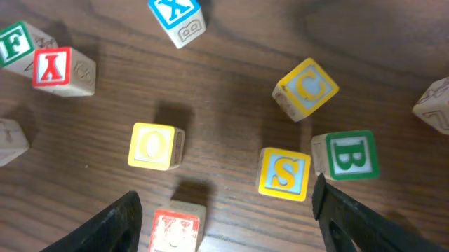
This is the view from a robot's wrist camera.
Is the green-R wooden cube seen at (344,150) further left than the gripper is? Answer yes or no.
no
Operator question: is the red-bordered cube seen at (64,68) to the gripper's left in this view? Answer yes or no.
yes
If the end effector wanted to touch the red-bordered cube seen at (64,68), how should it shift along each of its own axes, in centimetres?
11.7 centimeters to the left, 3.9 centimeters up, 9.7 centimeters forward
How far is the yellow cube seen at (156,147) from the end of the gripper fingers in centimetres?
7.7 centimeters
